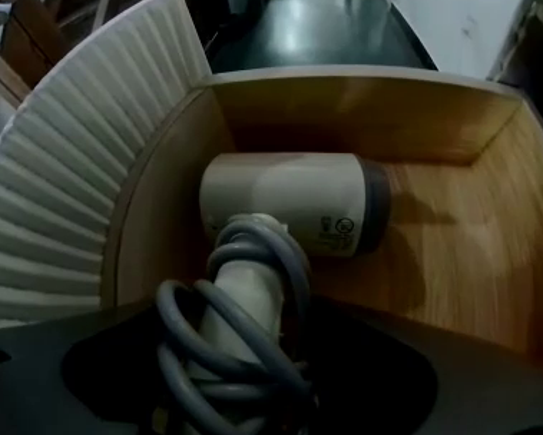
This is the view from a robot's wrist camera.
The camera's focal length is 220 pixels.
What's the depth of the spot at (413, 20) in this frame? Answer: Around 103.5cm.
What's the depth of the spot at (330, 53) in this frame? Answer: Around 121.0cm.
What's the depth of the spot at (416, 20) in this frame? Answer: Around 99.9cm.
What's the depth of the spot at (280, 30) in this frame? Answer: Around 136.6cm.
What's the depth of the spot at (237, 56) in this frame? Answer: Around 126.5cm.
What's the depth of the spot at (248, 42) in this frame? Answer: Around 132.9cm.
